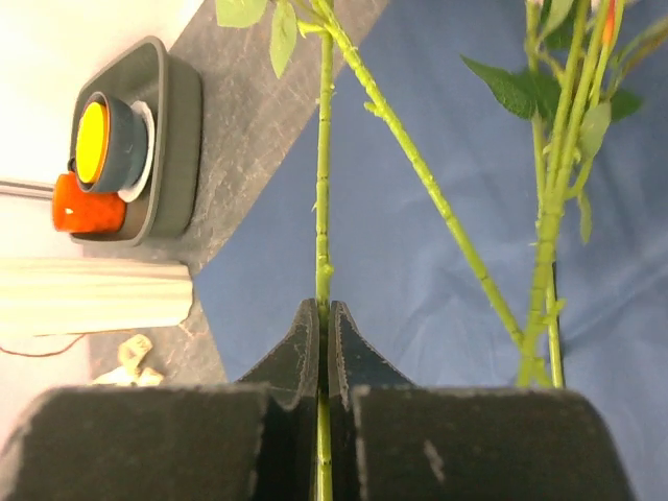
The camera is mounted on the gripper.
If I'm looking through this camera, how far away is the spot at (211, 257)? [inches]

18.7 inches or so.

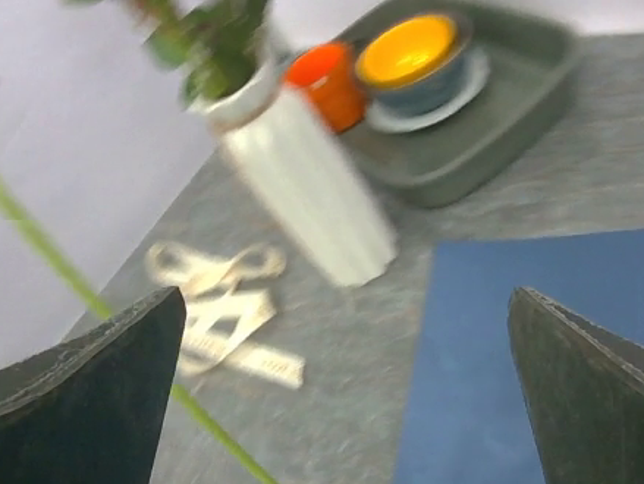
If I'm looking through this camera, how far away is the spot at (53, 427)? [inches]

3.5 inches or so.

